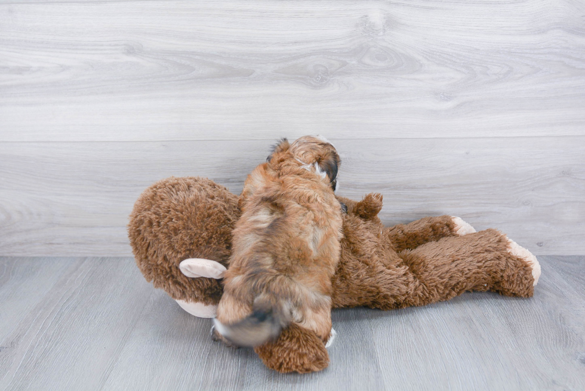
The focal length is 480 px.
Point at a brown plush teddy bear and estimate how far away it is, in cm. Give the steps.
Location: (360, 276)
Edge pixels: (131, 243), (536, 276)
Size in the image = sqrt((536 - 131)**2 + (276 - 243)**2) = 406 px
True size ~ 56.6 cm
Depth = focal length * true size / size in the image = 480 * 56.6 / 406 = 66.9 cm
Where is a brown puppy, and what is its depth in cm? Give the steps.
Location: (284, 245)
Edge pixels: (259, 344), (311, 136)
Size in the image = sqrt((311 - 259)**2 + (344 - 136)**2) = 214 px
True size ~ 25.8 cm
Depth = focal length * true size / size in the image = 480 * 25.8 / 214 = 57.9 cm
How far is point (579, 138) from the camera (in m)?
0.773
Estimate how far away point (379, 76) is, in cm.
73.8
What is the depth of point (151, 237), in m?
0.625
